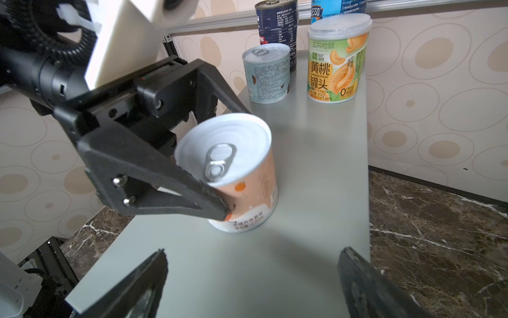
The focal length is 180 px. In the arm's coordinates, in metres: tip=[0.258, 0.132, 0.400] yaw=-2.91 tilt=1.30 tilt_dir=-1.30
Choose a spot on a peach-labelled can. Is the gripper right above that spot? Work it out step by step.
Peach-labelled can: pixel (241, 179)
Where the gripper would land: (262, 282)
Gap right in the picture ≈ -0.003 m
Gap up in the picture ≈ 0.038 m
Picture right, in the arm's axes = (cos(yaw), sin(yaw)) = (cos(-2.91), sin(-2.91)) = (-0.973, -0.230)
Picture up, in the arm's axes = (-sin(yaw), cos(yaw)) = (0.230, -0.973)
Move = gap right * picture right + gap up * picture up = -0.003 * (-0.973, -0.230) + 0.038 * (0.230, -0.973) = (0.012, -0.036) m
Goal = tip + move = (0.258, 0.132) + (0.012, -0.036) = (0.270, 0.096) m
Length of the move = sqrt(0.012^2 + (-0.036)^2) = 0.038 m
Lined up (within 0.02 m)? 0.038 >= 0.02, so no
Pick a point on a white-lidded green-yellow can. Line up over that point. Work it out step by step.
White-lidded green-yellow can: pixel (335, 60)
Where the gripper would land: (262, 282)
Gap right in the picture ≈ 0.111 m
Gap up in the picture ≈ 0.204 m
Picture right, in the arm's axes = (cos(yaw), sin(yaw)) = (cos(-2.91), sin(-2.91)) = (-0.973, -0.230)
Picture up, in the arm's axes = (-sin(yaw), cos(yaw)) = (0.230, -0.973)
Move = gap right * picture right + gap up * picture up = 0.111 * (-0.973, -0.230) + 0.204 * (0.230, -0.973) = (-0.061, -0.224) m
Goal = tip + move = (0.258, 0.132) + (-0.061, -0.224) = (0.197, -0.092) m
Length of the move = sqrt((-0.061)^2 + (-0.224)^2) = 0.232 m
Lined up before moving (within 0.02 m)? 0.232 >= 0.02, so no
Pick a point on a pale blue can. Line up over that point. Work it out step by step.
Pale blue can: pixel (266, 73)
Where the gripper would land: (262, 282)
Gap right in the picture ≈ 0.025 m
Gap up in the picture ≈ 0.235 m
Picture right, in the arm's axes = (cos(yaw), sin(yaw)) = (cos(-2.91), sin(-2.91)) = (-0.973, -0.230)
Picture up, in the arm's axes = (-sin(yaw), cos(yaw)) = (0.230, -0.973)
Move = gap right * picture right + gap up * picture up = 0.025 * (-0.973, -0.230) + 0.235 * (0.230, -0.973) = (0.030, -0.234) m
Goal = tip + move = (0.258, 0.132) + (0.030, -0.234) = (0.288, -0.102) m
Length of the move = sqrt(0.030^2 + (-0.234)^2) = 0.236 m
Lined up before moving (within 0.02 m)? 0.236 >= 0.02, so no
